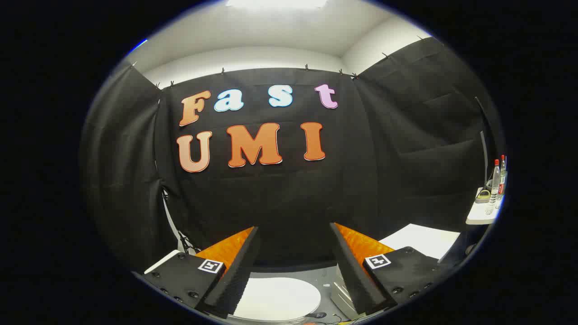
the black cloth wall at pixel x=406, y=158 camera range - 930 mm
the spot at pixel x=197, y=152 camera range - 1000 mm
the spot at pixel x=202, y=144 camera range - 1001 mm
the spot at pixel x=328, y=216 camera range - 1116 mm
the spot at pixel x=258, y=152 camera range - 1049 mm
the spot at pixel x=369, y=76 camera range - 1122 mm
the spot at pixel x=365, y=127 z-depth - 1197 mm
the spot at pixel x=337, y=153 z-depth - 1144 mm
